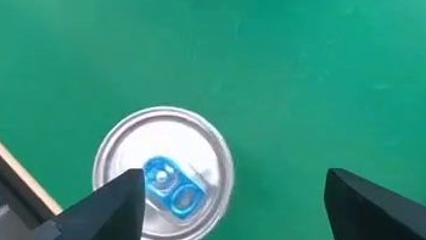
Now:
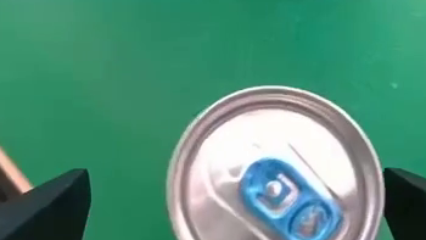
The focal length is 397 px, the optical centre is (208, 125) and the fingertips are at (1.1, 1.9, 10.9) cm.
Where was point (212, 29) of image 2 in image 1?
[166, 29]
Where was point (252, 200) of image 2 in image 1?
[146, 180]
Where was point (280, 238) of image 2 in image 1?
[166, 204]
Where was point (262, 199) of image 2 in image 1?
[154, 182]
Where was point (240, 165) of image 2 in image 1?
[139, 156]
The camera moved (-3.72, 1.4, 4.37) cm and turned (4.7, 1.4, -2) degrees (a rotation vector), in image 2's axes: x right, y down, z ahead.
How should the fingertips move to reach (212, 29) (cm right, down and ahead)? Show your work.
Match in image 1: (166, 29)
Lens distortion: small
Corrected for the turn = (166, 29) rotated by (-4.7, -1.4, 2) degrees = (160, 61)
Parallax in x = 160 − 212 = -52 px
Pixels from centre = 160 − 208 = -48 px
Depth = (focal length × move right − pixels from centre × move ahead) ÷ parallax = (397 × (-3.72) − (-48) × 4.37) ÷ (-52) = (-1476.84 − (-209.76)) ÷ (-52) = -1267.08 ÷ (-52) = 24.4 cm
Right of the camera = (x − centre x) × depth ÷ focal length = (212 − 208) × 24.4 ÷ 397 = 0.2 cm
Down from the camera = (y − centre y) × depth ÷ focal length = (29 − 125) × 24.4 ÷ 397 = -5.9 cm
From the fingertips = (right, down, depth) − fingertips = (0.2, -5.9, 24.4) − (1.1, 1.9, 10.9) = (-0.9, -7.8, 13.5) cm
Would the fingertips close on that exact spot? no
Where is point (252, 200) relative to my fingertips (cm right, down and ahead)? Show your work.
Match in image 1: (146, 180)
Lens distortion: small
Corrected for the turn = (146, 180) rotated by (-4.7, -1.4, 2) degrees = (133, 212)
Parallax in x = 133 − 252 = -119 px
Pixels from centre = 133 − 208 = -75 px
Depth = (focal length × move right − pixels from centre × move ahead) ÷ parallax = (397 × (-3.72) − (-75) × 4.37) ÷ (-119) = (-1476.84 − (-327.75)) ÷ (-119) = -1149.09 ÷ (-119) = 9.7 cm
Right of the camera = (x − centre x) × depth ÷ focal length = (252 − 208) × 9.7 ÷ 397 = 1.1 cm
Down from the camera = (y − centre y) × depth ÷ focal length = (200 − 125) × 9.7 ÷ 397 = 1.8 cm
From the fingertips = (right, down, depth) − fingertips = (1.1, 1.8, 9.7) − (1.1, 1.9, 10.9) = (0.0, -0.1, -1.2) cm
Would the fingertips close on that exact spot? yes
